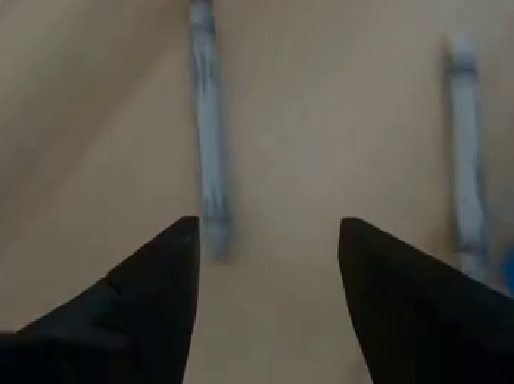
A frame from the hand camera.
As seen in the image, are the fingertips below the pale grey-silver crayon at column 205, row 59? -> yes
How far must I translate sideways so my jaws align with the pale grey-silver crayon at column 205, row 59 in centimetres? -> left 1.9 centimeters
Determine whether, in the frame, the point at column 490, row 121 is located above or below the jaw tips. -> above
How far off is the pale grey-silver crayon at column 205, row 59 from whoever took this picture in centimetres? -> 15.8 centimeters
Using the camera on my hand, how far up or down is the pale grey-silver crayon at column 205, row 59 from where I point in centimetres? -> up 3.2 centimeters
